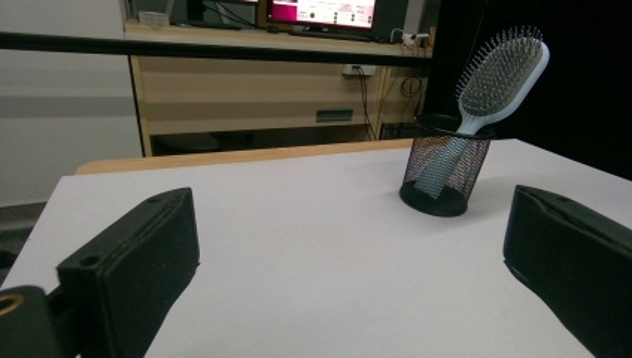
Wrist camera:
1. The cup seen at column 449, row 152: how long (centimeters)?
12 centimeters
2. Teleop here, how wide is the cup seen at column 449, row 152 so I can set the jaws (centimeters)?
7 centimeters
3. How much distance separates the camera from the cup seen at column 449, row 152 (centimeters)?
34 centimeters
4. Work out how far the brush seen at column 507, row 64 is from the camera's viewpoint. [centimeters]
36 centimeters
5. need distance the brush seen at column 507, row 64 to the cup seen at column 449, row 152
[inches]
5 inches
